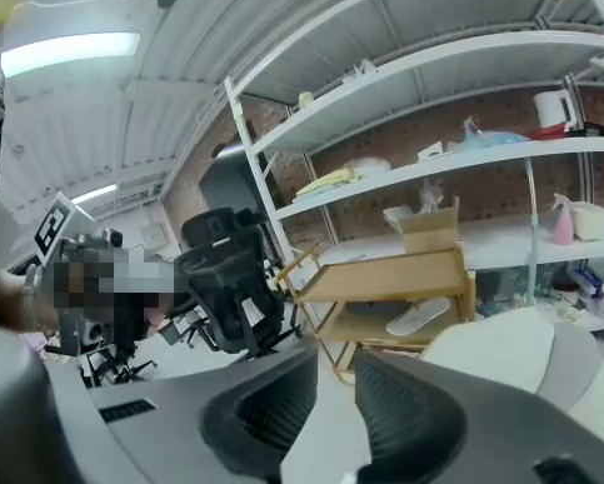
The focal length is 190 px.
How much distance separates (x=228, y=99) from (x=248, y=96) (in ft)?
3.837

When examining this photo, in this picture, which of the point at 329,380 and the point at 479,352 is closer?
the point at 479,352

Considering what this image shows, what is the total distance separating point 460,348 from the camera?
346 millimetres

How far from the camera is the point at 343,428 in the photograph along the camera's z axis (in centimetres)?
66.4

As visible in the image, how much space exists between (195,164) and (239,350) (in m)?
2.905

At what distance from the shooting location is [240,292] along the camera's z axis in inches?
41.27

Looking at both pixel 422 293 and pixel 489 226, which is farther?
pixel 489 226

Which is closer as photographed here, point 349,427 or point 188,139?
point 349,427

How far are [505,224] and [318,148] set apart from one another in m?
1.456

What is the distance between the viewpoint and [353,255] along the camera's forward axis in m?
1.225

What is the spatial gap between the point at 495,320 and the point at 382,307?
51.2cm

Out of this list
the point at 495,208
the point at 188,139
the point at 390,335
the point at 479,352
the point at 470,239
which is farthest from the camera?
the point at 188,139

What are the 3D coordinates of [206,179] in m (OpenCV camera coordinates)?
(-0.998, -0.654, 1.898)

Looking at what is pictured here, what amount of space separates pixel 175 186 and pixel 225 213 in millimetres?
3495

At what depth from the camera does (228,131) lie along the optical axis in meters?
2.138

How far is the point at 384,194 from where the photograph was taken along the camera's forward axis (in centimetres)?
135.9

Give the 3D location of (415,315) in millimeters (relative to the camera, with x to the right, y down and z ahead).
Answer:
(445, 291, 628)

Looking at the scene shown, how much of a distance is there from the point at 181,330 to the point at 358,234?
8.378ft

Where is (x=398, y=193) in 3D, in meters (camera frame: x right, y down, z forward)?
(0.708, -0.379, 1.288)

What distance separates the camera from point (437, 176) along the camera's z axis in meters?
1.076

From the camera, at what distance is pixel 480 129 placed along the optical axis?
786mm

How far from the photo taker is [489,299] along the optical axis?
74.5 centimetres

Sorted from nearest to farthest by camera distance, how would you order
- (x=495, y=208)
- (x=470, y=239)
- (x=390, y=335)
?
(x=390, y=335) < (x=470, y=239) < (x=495, y=208)
